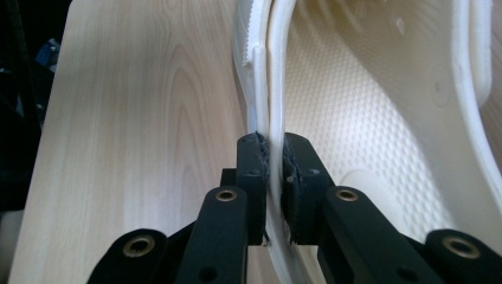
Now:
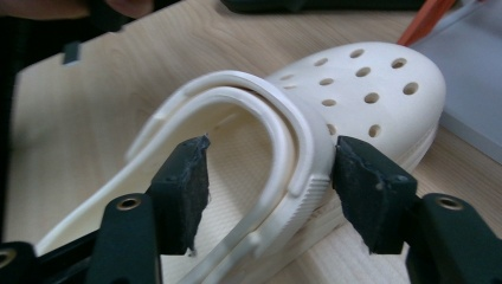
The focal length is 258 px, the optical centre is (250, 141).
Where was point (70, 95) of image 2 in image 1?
[116, 33]
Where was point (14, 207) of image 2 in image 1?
[47, 151]
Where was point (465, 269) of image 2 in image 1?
on the gripper
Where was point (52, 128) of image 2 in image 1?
[93, 70]
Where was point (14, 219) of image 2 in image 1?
[45, 164]
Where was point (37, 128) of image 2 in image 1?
[80, 66]
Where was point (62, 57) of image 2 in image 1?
out of view
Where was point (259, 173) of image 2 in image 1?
hidden
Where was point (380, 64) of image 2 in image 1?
out of view
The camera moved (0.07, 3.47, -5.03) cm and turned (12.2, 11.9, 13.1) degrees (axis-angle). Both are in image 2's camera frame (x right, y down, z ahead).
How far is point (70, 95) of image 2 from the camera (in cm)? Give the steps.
Same point in image 1: (116, 33)
Lens distortion: small
Corrected for the turn = (116, 33) rotated by (-12.2, -11.9, -13.1) degrees = (31, 123)
Disparity in x = 31 - 70 = -39 px
Pixels from centre = 31 - 250 = -219 px
Depth = (focal length · move right - pixels from centre · move ahead) / disparity = (258 · 0.07 - (-219) · (-5.03)) / (-39) = (18.06 - 1101.57) / (-39) = -1083.51 / (-39) = 27.8 cm
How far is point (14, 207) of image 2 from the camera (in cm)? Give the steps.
Same point in image 1: (47, 151)
Lens distortion: small
Corrected for the turn = (47, 151) rotated by (-12.2, -11.9, -13.1) degrees = (-58, 284)
Disparity in y = 284 - 207 = 77 px
Pixels from centre = 284 - 141 = 143 px
Depth = (focal length · move down - pixels from centre · move ahead) / disparity = (258 · 3.47 - 143 · (-5.03)) / 77 = (895.26 - (-719.29)) / 77 = 1614.55 / 77 = 21.0 cm
